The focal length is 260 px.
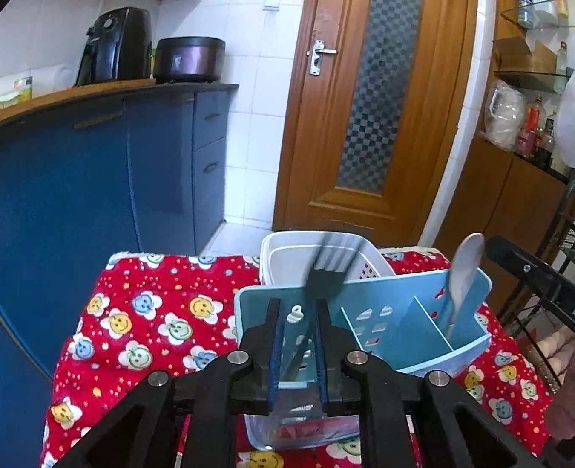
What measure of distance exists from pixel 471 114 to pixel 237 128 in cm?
121.9

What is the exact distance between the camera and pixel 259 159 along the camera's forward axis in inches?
52.37

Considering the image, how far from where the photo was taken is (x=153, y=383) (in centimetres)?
6.3

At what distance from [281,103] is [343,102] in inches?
11.71

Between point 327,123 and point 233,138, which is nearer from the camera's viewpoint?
point 327,123

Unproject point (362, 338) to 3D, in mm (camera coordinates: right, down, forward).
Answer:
(57, 79, 184)

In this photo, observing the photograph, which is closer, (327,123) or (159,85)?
(159,85)

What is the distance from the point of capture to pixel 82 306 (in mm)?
450

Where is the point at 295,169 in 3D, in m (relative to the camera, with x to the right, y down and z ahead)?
(0.038, -0.325, 1.307)

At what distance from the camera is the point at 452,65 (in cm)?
91.3

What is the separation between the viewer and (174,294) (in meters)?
0.29

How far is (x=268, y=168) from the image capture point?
1.35 metres

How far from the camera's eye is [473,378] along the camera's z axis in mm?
218

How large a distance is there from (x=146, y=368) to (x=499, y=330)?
467mm

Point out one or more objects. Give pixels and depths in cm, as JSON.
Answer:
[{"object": "red cloth", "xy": [144, 313], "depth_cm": 26.6}, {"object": "light blue utensil caddy", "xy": [468, 313], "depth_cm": 18.2}, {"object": "white perforated basket", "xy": [289, 249], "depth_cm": 29.8}, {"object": "wooden door", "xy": [370, 95], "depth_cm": 108.3}, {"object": "black fork", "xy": [325, 274], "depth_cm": 13.1}]

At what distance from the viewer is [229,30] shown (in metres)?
0.99

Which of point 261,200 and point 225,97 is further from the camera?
point 261,200

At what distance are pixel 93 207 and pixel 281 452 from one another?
0.57 meters
